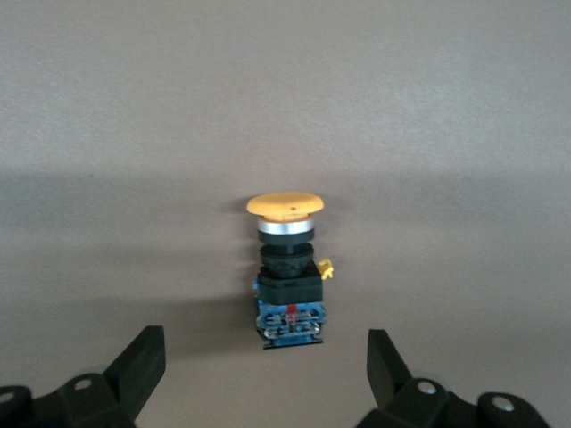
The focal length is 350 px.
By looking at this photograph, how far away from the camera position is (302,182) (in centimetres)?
19.3

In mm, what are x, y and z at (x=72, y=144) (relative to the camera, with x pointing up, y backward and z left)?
(37, -176, 111)

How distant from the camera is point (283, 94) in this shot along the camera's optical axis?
18.5cm

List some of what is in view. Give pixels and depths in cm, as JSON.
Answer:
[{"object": "button", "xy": [287, 268], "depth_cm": 17.0}]

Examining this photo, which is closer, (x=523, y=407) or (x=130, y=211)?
(x=523, y=407)

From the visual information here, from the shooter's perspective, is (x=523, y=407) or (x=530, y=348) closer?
(x=523, y=407)

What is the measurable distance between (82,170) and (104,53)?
0.198 ft

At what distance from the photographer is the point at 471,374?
0.23 metres

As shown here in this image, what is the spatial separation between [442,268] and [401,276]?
0.03 m

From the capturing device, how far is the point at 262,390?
21.1 centimetres

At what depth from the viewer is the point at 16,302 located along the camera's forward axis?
185mm

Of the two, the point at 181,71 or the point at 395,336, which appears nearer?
the point at 181,71

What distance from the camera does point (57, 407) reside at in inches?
3.91

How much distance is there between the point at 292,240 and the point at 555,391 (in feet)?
0.74

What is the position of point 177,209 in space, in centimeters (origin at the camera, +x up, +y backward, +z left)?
(0.4, -18.7, 6.0)

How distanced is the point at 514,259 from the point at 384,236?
0.09 m

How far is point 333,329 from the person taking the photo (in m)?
0.21

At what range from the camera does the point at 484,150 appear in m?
0.20
